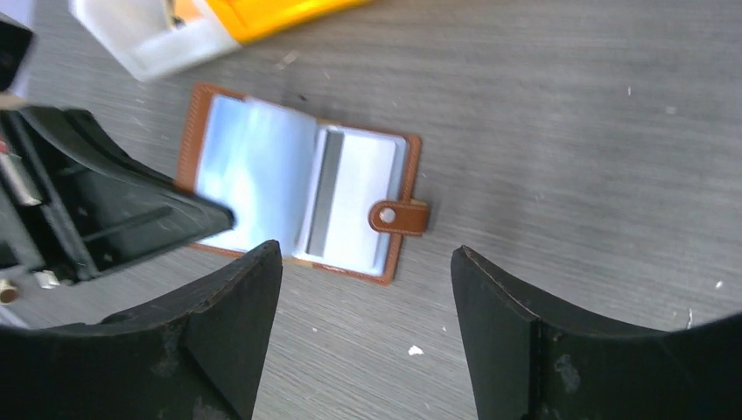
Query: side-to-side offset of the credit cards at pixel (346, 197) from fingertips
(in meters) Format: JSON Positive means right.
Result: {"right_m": -0.015}
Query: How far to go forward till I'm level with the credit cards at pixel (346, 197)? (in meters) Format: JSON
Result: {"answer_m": 0.085}
